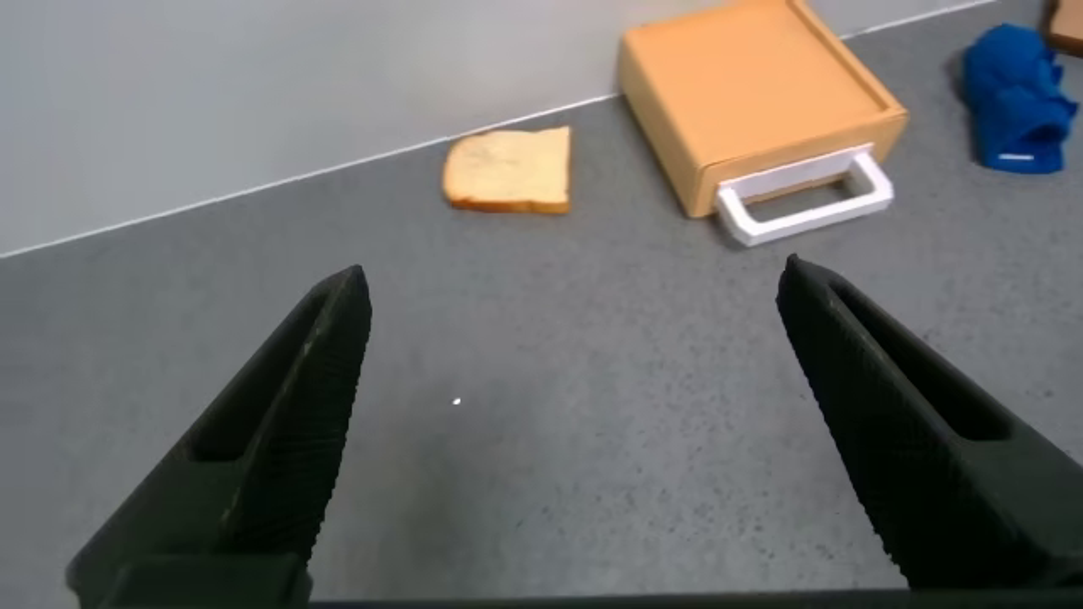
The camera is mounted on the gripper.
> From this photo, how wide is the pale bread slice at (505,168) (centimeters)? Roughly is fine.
13
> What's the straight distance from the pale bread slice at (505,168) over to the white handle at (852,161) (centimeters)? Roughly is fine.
33
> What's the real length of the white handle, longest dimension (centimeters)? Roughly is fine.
15
